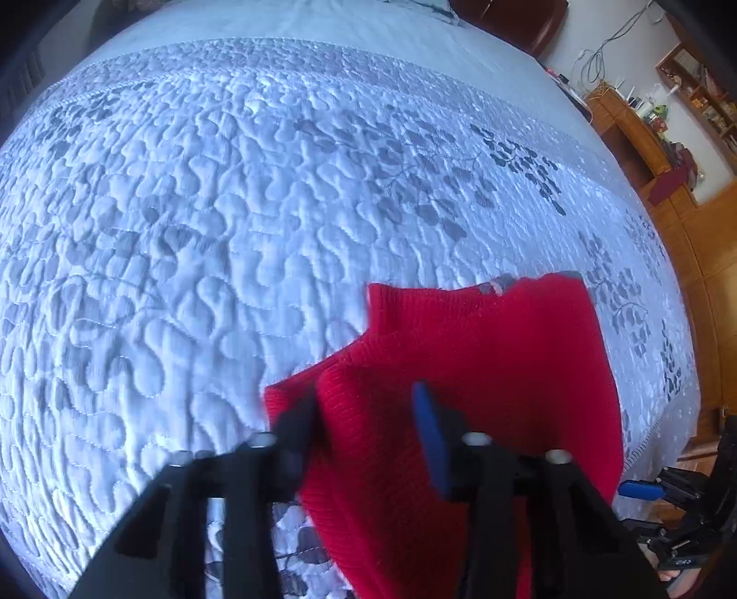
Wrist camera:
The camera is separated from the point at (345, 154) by 21.0 cm.
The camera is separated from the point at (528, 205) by 28.6 cm.
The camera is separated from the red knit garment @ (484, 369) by 14.0 cm.
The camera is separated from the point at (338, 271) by 16.8 cm.
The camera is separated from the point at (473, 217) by 23.9 cm.
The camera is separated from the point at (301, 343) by 14.8 cm.
